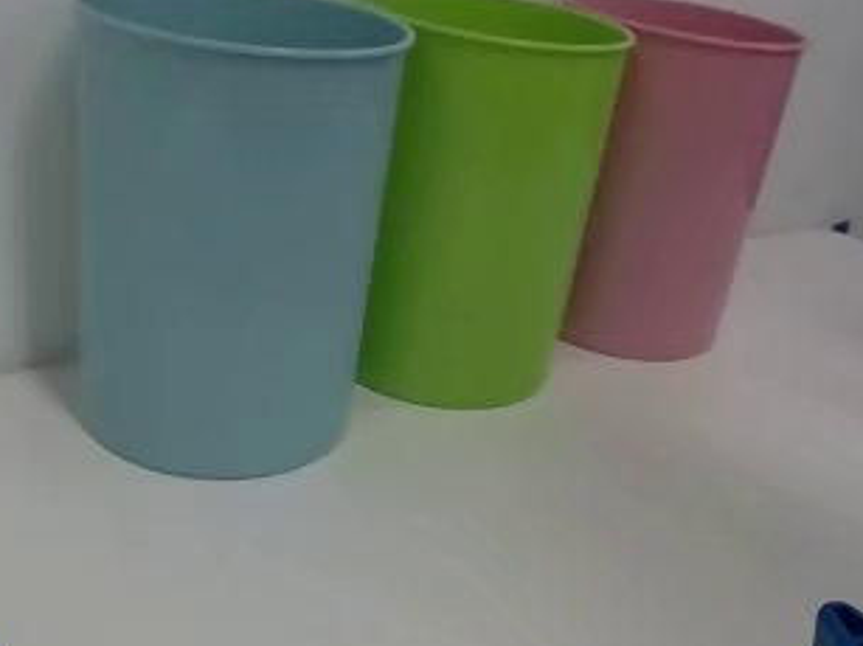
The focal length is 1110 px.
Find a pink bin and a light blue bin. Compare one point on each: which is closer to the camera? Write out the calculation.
Pink bin: at (698, 119), depth ≈ 65.7 cm
Light blue bin: at (229, 181), depth ≈ 47.5 cm
Comparison: 47.5 < 65.7
Closer to the camera: light blue bin
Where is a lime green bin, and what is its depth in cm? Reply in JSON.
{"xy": [501, 139], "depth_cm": 56.7}
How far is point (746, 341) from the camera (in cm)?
78.3
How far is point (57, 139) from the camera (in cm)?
57.7
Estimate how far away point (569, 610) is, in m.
0.49
